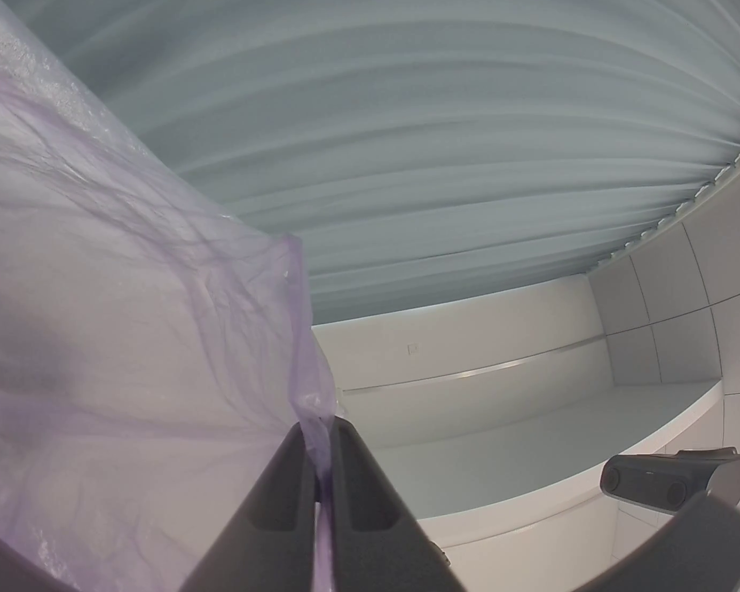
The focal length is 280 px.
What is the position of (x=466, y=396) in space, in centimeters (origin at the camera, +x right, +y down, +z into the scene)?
(74.7, 76.3, 204.6)

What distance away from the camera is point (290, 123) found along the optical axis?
46.4cm

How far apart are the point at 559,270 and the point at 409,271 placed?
4.130ft

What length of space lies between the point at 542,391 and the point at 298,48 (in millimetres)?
2408

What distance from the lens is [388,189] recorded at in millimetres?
774

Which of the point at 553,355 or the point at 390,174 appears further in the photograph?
the point at 553,355

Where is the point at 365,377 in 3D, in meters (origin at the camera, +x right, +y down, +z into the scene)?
(-0.021, 0.638, 2.151)

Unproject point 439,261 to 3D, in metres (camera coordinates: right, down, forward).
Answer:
(0.333, -0.159, 1.312)

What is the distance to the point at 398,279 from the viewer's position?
4.755 ft

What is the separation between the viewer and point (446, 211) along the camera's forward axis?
901 mm

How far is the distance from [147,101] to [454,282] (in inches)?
64.09

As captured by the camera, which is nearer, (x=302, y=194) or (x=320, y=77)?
(x=320, y=77)

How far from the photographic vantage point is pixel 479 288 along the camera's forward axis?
74.46 inches

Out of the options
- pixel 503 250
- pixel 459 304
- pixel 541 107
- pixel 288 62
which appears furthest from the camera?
pixel 459 304

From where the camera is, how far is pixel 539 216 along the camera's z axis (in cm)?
101.8

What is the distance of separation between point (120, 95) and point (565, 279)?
261.4 cm

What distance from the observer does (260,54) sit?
1.044 feet

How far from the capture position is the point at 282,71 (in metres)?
0.395

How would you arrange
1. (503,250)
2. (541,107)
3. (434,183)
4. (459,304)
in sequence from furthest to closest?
(459,304) > (503,250) > (434,183) > (541,107)

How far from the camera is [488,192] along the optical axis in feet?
2.729

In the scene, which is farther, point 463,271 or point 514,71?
point 463,271

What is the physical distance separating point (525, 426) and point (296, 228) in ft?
6.810

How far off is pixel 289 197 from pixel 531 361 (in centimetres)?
209.0
